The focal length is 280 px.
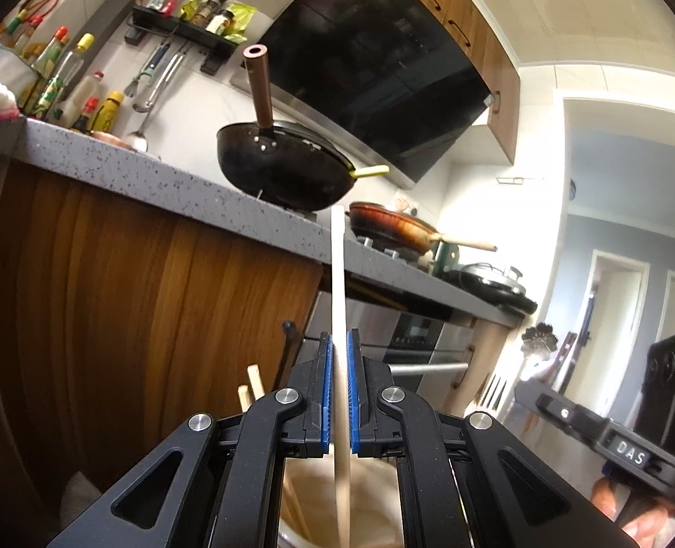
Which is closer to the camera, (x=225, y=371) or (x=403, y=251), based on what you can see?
(x=225, y=371)

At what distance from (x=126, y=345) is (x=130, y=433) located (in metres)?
0.15

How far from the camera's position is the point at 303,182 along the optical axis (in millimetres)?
552

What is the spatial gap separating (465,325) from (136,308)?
2.701 feet

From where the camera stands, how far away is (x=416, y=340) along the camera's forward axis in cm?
60.0

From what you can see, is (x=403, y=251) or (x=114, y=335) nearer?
(x=114, y=335)

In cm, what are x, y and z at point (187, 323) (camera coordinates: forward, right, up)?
(30.6, -18.2, -6.0)

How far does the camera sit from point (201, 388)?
1.085 feet

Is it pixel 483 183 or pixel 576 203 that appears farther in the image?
pixel 576 203

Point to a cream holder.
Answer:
(373,542)

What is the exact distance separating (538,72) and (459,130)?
923mm

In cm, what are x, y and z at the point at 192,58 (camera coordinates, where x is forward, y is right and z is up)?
(60.0, -45.4, 66.9)

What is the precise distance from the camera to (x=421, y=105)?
92.2 cm

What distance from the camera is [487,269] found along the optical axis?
928 mm

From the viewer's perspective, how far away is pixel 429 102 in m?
0.92

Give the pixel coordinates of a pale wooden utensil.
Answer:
(339, 280)

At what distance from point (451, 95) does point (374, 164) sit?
447mm

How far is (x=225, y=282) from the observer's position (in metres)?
0.33

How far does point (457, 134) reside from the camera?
3.449 feet
